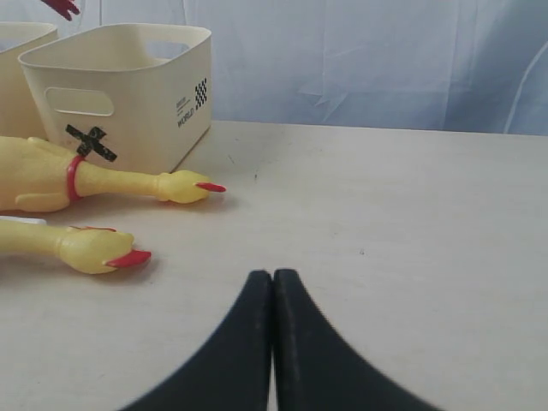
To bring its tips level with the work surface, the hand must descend 0.188 m.
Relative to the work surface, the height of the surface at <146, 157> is 0.037 m.
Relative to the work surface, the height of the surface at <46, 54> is 0.140 m.
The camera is 0.278 m above the work surface.
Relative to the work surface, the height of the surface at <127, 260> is 0.023 m.
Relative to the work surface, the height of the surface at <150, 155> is 0.039 m.
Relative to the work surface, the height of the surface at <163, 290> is 0.000 m.
